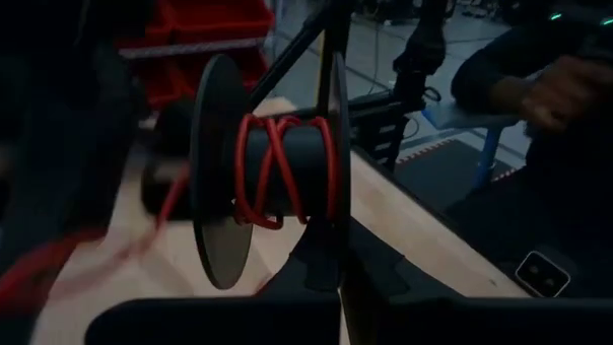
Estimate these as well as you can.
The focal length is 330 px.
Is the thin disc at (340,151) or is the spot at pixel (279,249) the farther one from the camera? the spot at pixel (279,249)
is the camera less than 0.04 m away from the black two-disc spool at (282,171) no
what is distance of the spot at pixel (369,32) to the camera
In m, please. 4.838 m
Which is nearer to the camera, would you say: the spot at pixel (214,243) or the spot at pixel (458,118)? the spot at pixel (214,243)
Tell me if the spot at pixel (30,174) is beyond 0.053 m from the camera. yes
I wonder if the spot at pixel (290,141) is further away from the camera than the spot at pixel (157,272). no
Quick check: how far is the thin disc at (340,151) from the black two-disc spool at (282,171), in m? 0.023 m
